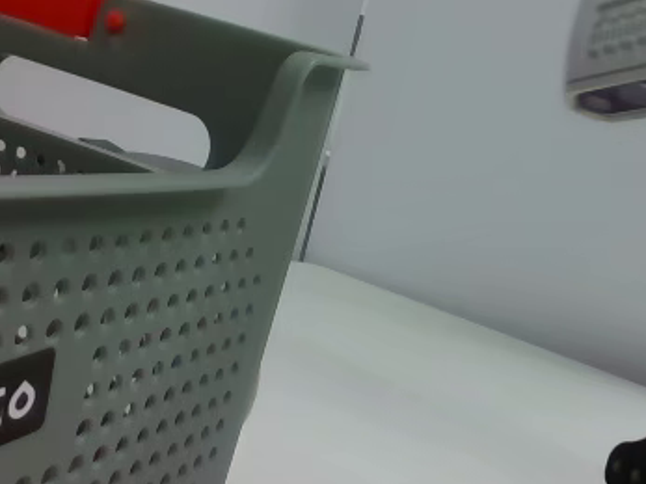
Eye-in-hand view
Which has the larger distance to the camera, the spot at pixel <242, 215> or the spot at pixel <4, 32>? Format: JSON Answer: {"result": "spot at pixel <4, 32>"}
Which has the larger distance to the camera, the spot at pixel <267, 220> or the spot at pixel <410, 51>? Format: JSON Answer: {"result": "spot at pixel <410, 51>"}
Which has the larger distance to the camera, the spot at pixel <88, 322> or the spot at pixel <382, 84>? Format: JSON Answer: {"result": "spot at pixel <382, 84>"}
